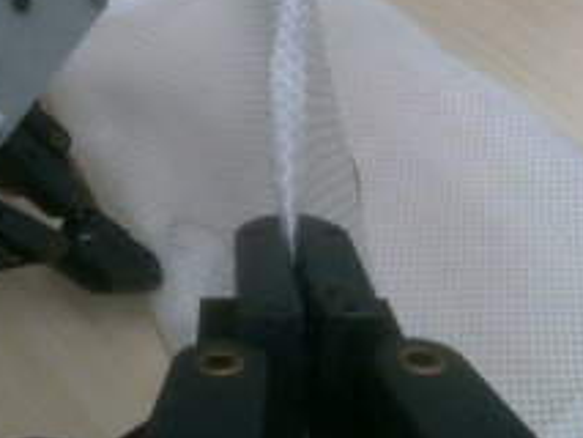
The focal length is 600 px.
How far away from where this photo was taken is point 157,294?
0.239 metres

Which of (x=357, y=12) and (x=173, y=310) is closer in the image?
(x=173, y=310)

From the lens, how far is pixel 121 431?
0.217 metres

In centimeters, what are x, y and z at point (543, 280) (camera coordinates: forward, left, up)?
(26.2, -10.5, -2.6)

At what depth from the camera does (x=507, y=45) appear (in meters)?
0.322

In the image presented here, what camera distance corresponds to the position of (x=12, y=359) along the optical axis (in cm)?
22.6

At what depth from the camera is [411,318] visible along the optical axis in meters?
0.247

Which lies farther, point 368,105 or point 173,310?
point 368,105

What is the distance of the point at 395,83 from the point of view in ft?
0.997

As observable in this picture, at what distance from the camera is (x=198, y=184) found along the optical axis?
0.844ft

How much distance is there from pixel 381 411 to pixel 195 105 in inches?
8.76

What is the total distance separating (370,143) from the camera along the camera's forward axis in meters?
0.287

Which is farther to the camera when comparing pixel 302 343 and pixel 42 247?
pixel 42 247

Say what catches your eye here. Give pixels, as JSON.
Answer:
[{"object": "cloth", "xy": [288, 102]}]

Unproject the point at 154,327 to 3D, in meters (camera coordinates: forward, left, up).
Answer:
(0.237, 0.056, -0.044)

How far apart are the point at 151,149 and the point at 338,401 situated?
20.7 cm

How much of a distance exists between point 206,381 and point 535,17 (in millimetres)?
324

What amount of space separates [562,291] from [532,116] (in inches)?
3.52
